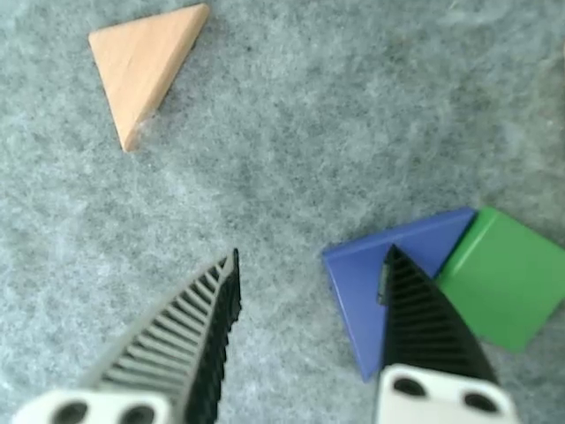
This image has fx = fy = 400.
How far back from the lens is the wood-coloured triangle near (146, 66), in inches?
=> Looks like 4.5 in.
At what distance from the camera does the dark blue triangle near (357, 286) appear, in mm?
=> 128 mm.
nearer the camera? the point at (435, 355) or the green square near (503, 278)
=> Closer: the point at (435, 355)
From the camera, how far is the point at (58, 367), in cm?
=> About 15.2 cm.
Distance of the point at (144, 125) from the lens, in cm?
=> Roughly 12.7 cm from the viewpoint.
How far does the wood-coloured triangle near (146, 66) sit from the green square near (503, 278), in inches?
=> About 4.9 in apart.
